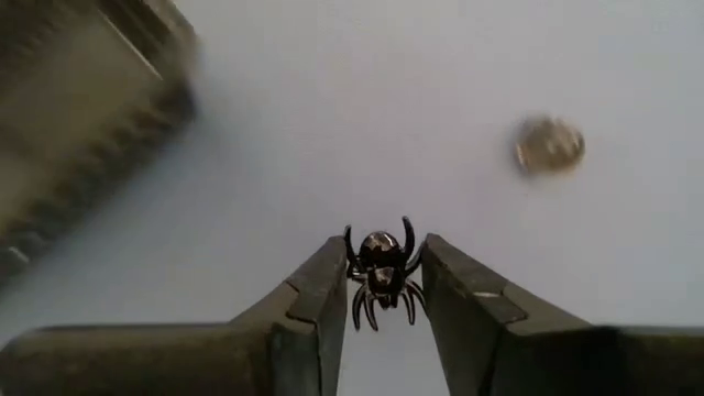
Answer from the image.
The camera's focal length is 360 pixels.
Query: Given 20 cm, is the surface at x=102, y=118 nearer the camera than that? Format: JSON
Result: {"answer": true}
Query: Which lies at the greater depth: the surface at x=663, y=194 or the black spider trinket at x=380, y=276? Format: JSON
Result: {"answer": "surface at x=663, y=194"}
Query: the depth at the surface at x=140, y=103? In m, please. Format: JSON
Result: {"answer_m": 0.132}
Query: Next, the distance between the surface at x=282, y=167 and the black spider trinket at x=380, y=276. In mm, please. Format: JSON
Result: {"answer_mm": 55}
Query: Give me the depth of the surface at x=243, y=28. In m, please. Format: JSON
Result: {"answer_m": 0.138}
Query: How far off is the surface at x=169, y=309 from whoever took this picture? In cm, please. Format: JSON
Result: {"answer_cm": 12.9}
